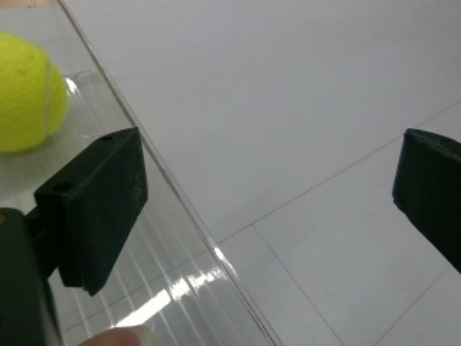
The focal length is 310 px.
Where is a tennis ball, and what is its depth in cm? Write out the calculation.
Location: (5, 90)
Edges: (6, 33), (6, 150)
Apparent span = 150 − 33 = 117 px
Real span ≈ 6.1 cm
Distance from the camera = focal length × real span ÷ apparent span = 310 × 6.1 ÷ 117 = 16.2 cm
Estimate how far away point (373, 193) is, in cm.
22.5
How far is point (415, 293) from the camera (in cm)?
18.4
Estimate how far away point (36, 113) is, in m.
0.167
